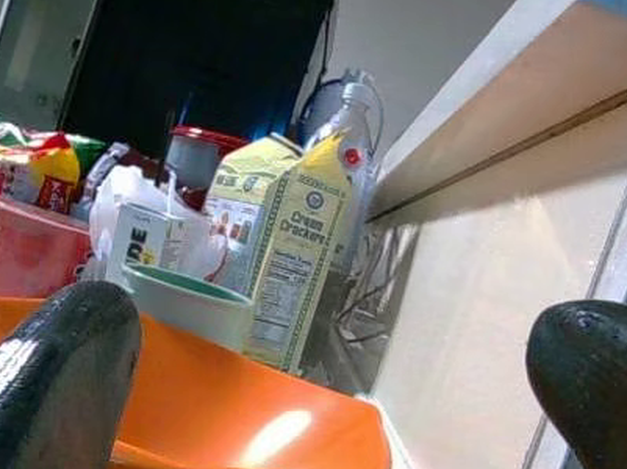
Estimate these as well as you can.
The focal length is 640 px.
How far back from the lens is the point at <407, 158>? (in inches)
17.4 inches
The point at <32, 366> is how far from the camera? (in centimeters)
6.7 centimeters
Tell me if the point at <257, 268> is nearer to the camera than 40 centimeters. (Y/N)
N
